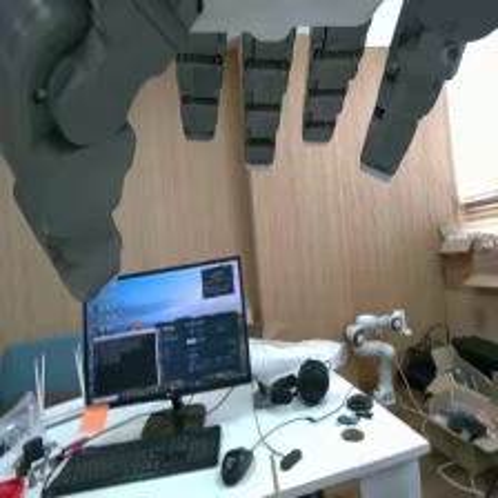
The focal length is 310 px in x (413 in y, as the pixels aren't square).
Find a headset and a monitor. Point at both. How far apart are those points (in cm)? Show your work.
Headset: pixel (310, 385), depth ≈ 100.1 cm
Monitor: pixel (170, 332), depth ≈ 101.6 cm
Offset in the image plane ≈ 48.2 cm
Depth offset = 101.6 - 100.1 = 1.5 cm
Total distance = sqrt(offset in the image plane^2 + depth offset^2) = sqrt(48.2^2 + 1.5^2) = 48.2 cm
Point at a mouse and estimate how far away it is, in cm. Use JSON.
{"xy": [236, 463], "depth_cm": 72.6}
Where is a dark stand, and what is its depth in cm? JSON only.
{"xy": [181, 416], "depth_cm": 101.1}
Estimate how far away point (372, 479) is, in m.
0.728
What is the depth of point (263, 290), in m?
2.608
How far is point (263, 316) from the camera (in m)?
2.595
